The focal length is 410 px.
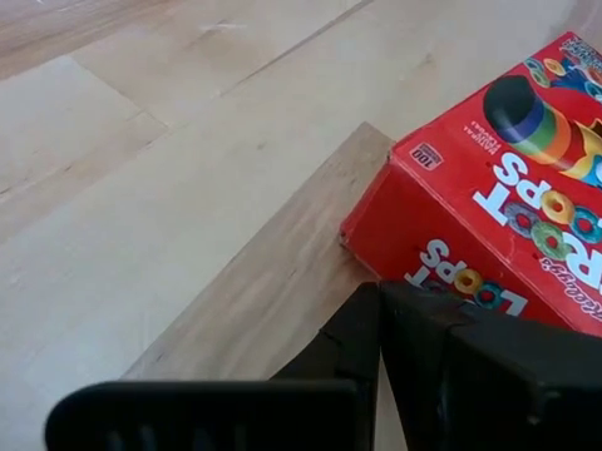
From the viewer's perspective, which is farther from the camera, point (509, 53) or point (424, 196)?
point (509, 53)

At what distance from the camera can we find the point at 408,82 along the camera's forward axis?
175 mm

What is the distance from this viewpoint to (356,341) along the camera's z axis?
0.07m

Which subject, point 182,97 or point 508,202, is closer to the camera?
point 508,202

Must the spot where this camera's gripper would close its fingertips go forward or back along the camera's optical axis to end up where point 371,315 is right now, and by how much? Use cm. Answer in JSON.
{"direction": "back", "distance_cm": 2.9}

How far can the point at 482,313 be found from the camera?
0.220 ft

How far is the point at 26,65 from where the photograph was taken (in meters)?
0.13

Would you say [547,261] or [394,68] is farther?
[394,68]

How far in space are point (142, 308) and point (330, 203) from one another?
2.45 inches

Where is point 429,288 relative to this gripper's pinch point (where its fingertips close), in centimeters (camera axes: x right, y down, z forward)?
(1.2, -0.4, -0.6)

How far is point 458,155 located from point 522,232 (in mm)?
23

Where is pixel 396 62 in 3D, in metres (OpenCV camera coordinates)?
(0.044, -0.074, 0.181)

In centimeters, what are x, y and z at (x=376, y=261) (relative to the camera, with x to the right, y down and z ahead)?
(2.1, 1.0, 11.0)

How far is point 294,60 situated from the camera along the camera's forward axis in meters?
0.16

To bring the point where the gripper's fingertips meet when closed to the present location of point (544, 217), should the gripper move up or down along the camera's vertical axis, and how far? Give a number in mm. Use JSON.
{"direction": "up", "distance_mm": 22}

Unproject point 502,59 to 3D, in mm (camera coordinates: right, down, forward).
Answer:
(107, -88, 206)

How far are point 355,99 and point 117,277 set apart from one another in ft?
0.35

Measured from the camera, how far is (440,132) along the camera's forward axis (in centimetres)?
9.8

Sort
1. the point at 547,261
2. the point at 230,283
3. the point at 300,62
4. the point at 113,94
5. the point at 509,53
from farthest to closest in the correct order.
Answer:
the point at 509,53, the point at 300,62, the point at 113,94, the point at 230,283, the point at 547,261

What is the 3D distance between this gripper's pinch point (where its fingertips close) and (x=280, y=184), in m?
0.05

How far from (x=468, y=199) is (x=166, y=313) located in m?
0.08

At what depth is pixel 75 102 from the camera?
129 mm

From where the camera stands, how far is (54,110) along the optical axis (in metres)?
0.12

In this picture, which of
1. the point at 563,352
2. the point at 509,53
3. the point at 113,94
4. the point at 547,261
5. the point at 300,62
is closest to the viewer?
the point at 563,352

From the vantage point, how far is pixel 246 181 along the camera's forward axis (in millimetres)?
128

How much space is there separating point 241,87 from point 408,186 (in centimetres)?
8.4
